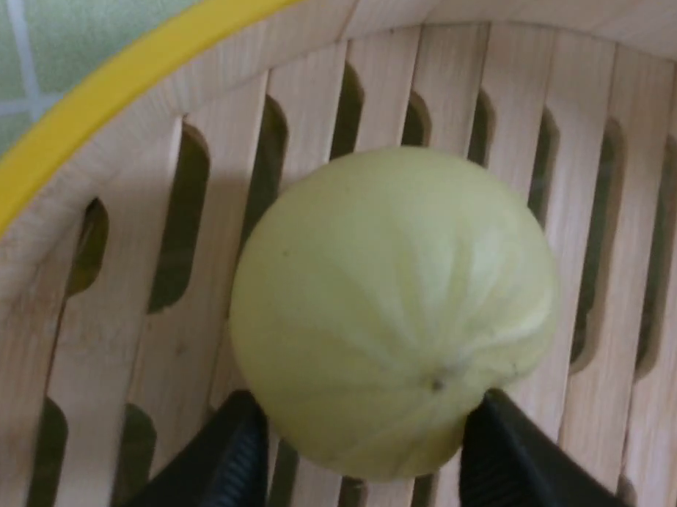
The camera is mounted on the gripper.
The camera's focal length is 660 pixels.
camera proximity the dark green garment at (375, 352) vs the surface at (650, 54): no dark green garment in view
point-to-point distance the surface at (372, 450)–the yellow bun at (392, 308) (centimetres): 2.2
